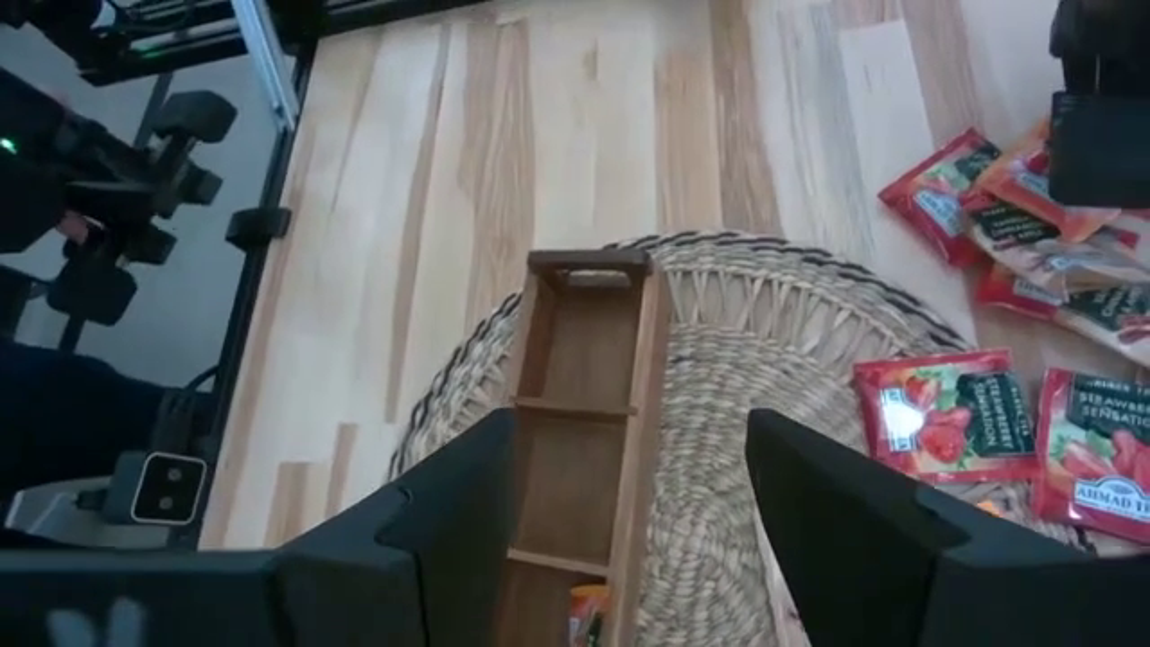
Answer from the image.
Operator: Would you mind estimating how wide the dark label located at x=999, y=434 is (inches)? Number only.
Robot: 1.1
Operator: Give me the longest visible dimension of the dark label located at x=999, y=434. (Unit: inches) Number only.
Robot: 1.6
Operator: For the log: distance between the dark label located at x=999, y=434 and the red sachet located at x=920, y=196 (inches)? Number only.
Robot: 5.7
